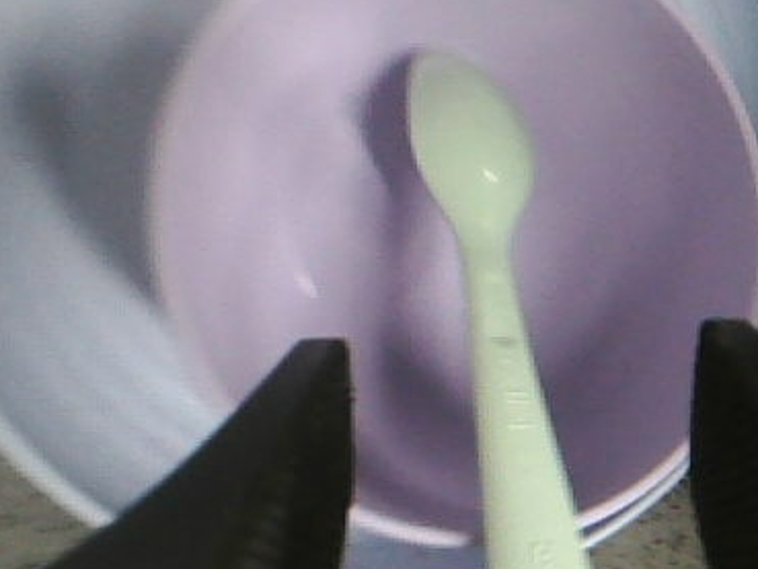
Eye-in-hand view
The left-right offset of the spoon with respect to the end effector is 1.0 cm to the left.
